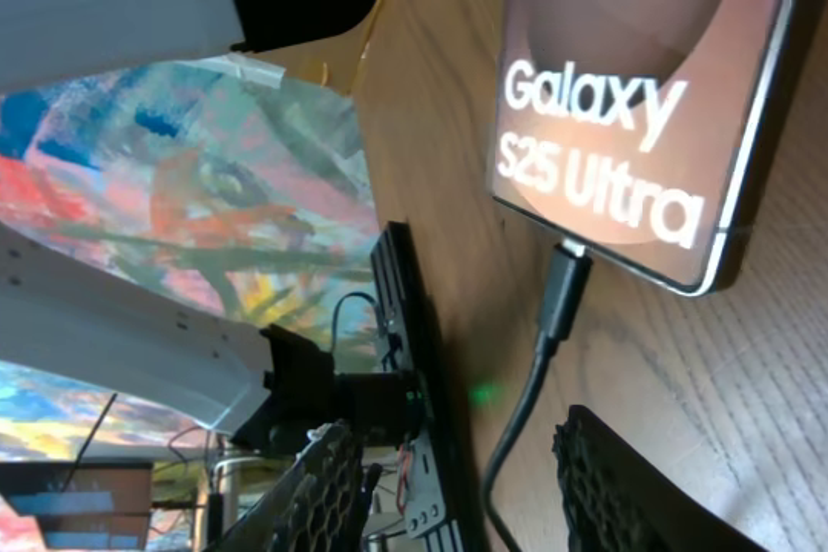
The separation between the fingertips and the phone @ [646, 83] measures 8.1 centimeters.
